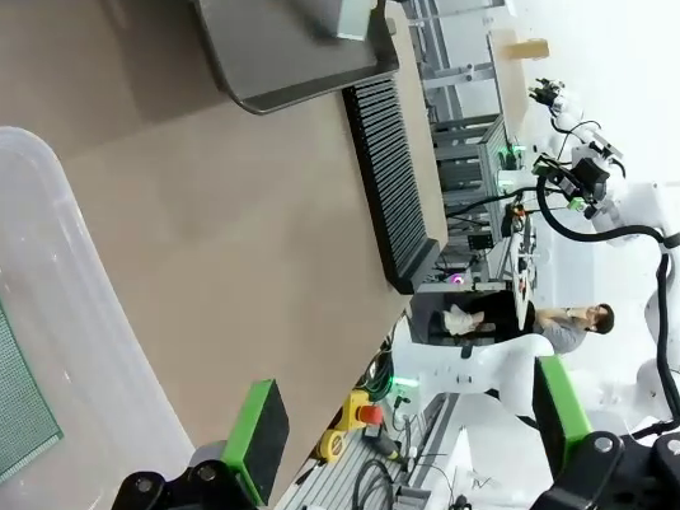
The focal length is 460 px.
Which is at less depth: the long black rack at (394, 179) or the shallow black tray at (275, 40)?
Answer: Comparing the long black rack at (394, 179) and the shallow black tray at (275, 40), the smaller distance from the camera belongs to the shallow black tray.
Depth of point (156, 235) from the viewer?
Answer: Point (156, 235) has a depth from the camera of 398 mm.
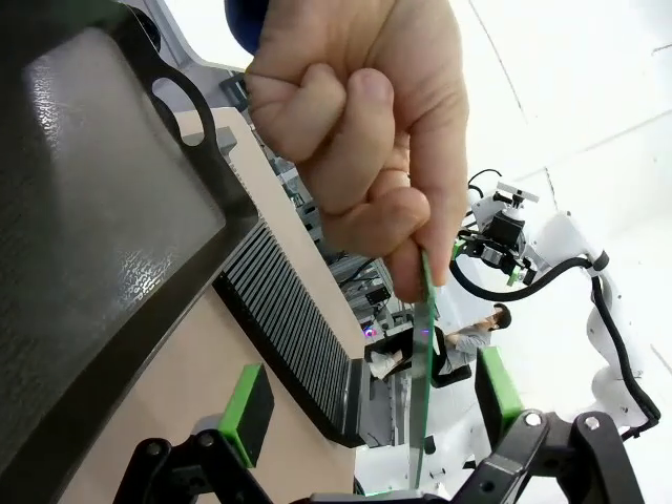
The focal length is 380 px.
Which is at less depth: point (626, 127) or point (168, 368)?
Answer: Comparing point (626, 127) and point (168, 368), the smaller distance from the camera belongs to point (168, 368).
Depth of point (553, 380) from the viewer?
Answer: Point (553, 380) has a depth from the camera of 3121 mm.
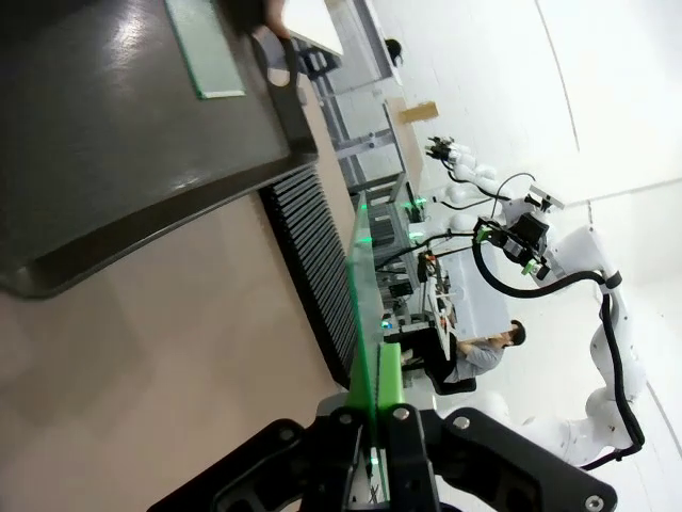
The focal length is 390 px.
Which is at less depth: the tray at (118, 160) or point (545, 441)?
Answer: Comparing the tray at (118, 160) and point (545, 441), the smaller distance from the camera belongs to the tray at (118, 160).
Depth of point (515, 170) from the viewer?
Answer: Point (515, 170) has a depth from the camera of 3777 mm.
